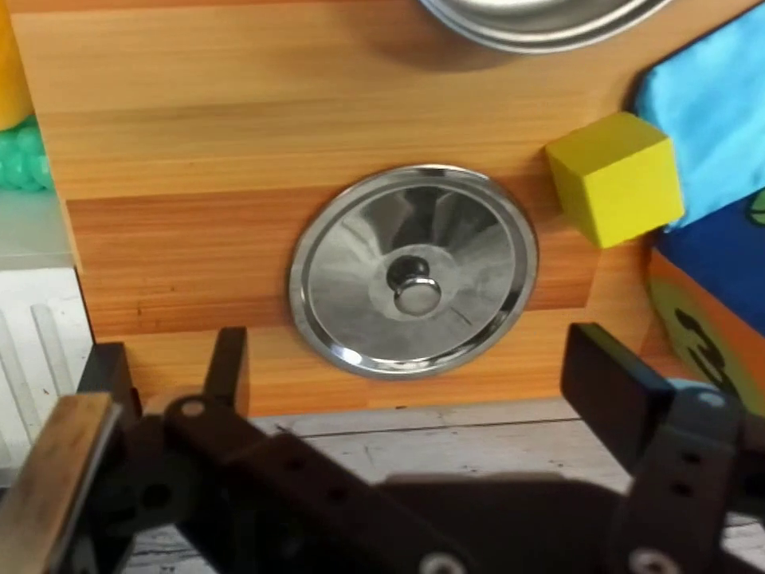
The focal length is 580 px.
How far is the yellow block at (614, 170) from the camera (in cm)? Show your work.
Actual size ≈ 4.0 cm
Opposite edges: (596, 121), (639, 234)
Size in the image = sqrt((639 - 596)^2 + (234 - 121)^2) = 121 px
Distance from the camera = focal length * actual size / size in the image = 580 * 4.0 / 121 = 19.2 cm
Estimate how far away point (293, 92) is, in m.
0.18
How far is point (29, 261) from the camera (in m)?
0.22
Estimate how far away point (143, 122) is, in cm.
18.7
